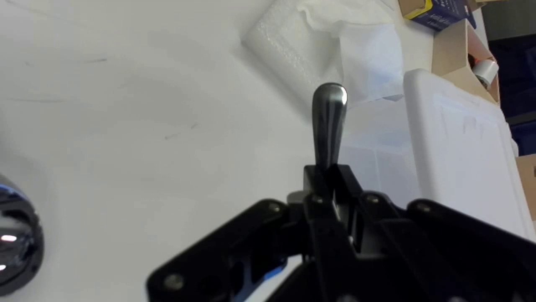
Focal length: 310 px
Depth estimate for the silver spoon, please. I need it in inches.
6.5 inches
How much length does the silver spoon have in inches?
1.9 inches
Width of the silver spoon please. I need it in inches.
0.7 inches
